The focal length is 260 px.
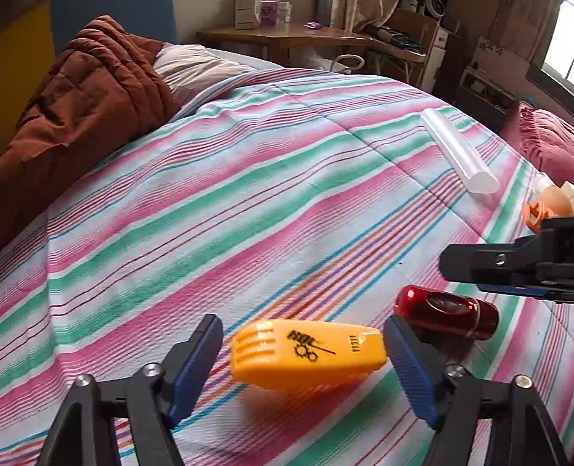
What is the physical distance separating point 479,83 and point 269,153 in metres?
2.412

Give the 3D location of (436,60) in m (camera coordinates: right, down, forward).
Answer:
(1.114, -1.357, 1.409)

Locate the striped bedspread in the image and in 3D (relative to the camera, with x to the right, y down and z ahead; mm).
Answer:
[261, 189], at (-20, -34, 202)

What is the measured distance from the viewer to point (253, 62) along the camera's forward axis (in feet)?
1.558

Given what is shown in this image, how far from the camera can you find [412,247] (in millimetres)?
175

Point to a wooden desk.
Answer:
(304, 36)

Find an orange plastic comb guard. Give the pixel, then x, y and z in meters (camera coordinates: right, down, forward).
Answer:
(308, 360), at (0.008, 0.053, 0.099)

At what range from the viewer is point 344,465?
0.086m

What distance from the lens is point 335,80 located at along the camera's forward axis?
0.386 m

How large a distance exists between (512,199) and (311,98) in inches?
11.73

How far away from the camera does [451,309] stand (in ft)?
0.392

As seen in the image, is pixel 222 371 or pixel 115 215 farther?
pixel 115 215

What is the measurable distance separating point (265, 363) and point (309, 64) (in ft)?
3.055

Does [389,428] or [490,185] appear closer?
[389,428]

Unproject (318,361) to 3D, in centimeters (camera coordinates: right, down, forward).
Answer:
(1.3, 5.4, 9.9)

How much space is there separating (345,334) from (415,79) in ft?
6.585

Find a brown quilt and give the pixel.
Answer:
(72, 109)

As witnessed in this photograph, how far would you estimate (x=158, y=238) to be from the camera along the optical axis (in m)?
0.168

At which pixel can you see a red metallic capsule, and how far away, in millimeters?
(447, 318), 119 millimeters

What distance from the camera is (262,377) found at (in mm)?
100

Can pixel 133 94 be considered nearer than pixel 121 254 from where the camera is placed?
No

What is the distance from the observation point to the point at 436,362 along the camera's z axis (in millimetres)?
68
